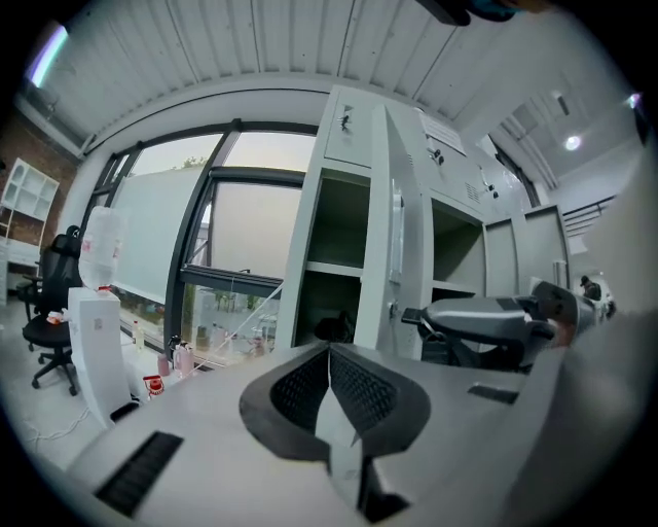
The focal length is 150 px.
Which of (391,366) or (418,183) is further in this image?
(418,183)

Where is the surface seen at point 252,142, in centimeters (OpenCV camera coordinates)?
(-75.4, -120.7, 121.2)

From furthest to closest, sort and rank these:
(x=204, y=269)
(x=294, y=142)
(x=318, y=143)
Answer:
(x=294, y=142), (x=204, y=269), (x=318, y=143)

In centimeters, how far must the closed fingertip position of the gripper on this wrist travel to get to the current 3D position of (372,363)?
3.8

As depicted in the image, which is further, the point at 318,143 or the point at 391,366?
the point at 318,143

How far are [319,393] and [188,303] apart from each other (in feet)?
4.787

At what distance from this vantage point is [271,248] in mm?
1150

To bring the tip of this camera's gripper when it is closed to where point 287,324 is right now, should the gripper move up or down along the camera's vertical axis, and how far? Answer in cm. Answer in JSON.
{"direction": "down", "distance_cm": 5.7}

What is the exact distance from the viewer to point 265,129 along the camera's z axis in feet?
3.993

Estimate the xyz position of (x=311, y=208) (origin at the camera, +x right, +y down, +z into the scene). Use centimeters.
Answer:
(-3.6, -11.3, 30.3)

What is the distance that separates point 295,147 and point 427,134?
4.055ft

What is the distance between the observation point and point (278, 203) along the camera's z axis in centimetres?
117.2

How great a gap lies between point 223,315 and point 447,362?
4.556ft

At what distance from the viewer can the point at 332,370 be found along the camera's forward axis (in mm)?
102

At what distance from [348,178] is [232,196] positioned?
4.042 feet

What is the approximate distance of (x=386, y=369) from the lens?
6.9cm

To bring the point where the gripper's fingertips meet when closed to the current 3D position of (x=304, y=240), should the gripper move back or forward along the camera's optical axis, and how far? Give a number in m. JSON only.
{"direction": "forward", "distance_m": 0.182}

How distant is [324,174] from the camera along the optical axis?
0.336 m

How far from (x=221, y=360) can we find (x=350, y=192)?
4.935ft

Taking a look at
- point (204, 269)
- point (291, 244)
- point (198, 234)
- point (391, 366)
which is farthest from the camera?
point (198, 234)

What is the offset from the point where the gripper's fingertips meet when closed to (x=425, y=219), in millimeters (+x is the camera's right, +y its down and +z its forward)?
(229, -163, 228)

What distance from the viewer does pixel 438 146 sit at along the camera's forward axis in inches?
15.85

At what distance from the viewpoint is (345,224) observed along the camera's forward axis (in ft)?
1.960

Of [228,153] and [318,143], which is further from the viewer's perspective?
[228,153]

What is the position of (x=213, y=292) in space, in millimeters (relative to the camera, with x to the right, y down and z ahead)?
(-924, 230, 1068)

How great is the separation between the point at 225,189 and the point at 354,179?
1.315 meters

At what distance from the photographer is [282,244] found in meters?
1.156
